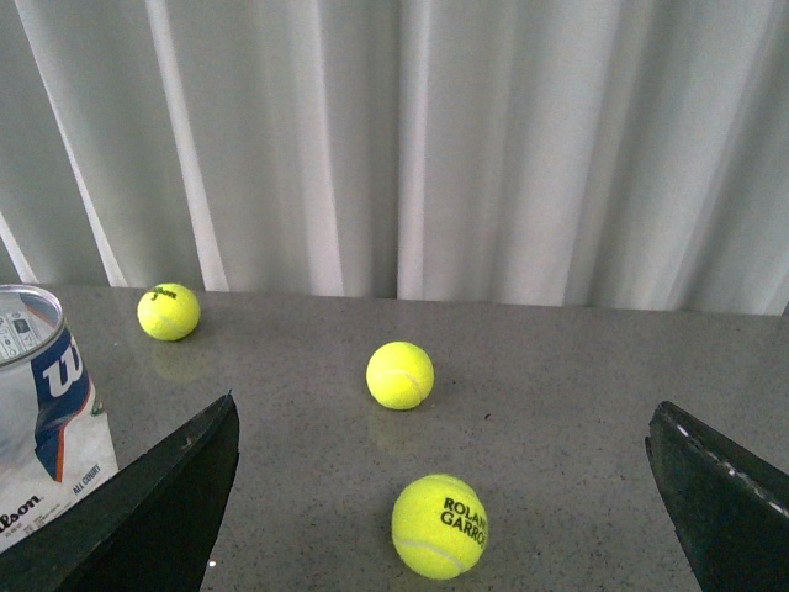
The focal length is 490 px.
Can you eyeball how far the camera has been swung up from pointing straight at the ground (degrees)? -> Approx. 61°.
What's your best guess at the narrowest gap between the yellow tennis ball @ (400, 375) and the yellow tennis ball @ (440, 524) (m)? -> Approx. 0.13 m.
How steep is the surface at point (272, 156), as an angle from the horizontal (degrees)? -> Approx. 84°.
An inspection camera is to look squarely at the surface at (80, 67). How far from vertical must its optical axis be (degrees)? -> Approx. 84°.
